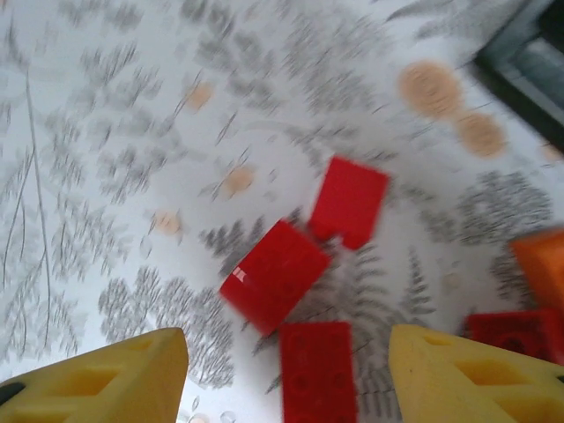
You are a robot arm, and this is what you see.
| the spot at pixel <464, 375> distance from viewpoint | 6.4 centimeters |
| the spot at pixel <426, 411> to the spot at pixel <464, 375> dist | 1.5 centimeters |
| distance camera to the spot at pixel <13, 103> | 19.5 centimeters |
| the spot at pixel <426, 411> or the spot at pixel <162, 39> in front | The spot at pixel <426, 411> |
